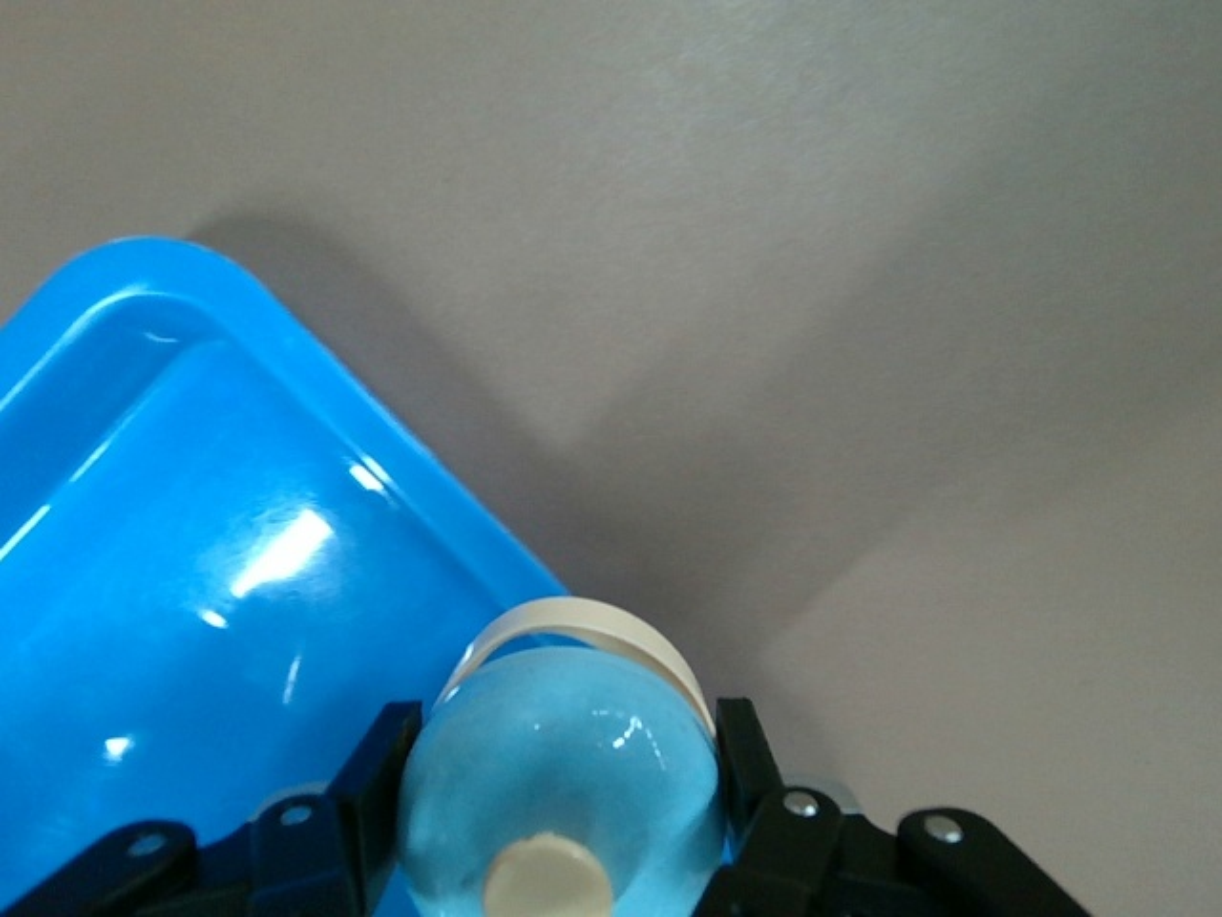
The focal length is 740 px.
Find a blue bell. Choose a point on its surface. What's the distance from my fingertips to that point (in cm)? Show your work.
Where the fingertips would meet: at (566, 730), depth ~ 16.4 cm
Blue bell: at (573, 774), depth ~ 11.8 cm
Forward = object depth - fingertip depth = 11.8 - 16.4 = -4.6 cm
Right of the fingertips ~ 0.4 cm
Down from the fingertips ~ -1.0 cm
Distance = sqrt(forward**2 + right**2 + down**2) = sqrt((-4.6)**2 + 0.4**2 + (-1.0)**2) = 4.7 cm
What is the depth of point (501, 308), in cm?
21.2
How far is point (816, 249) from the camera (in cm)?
20.9
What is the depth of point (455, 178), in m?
0.205
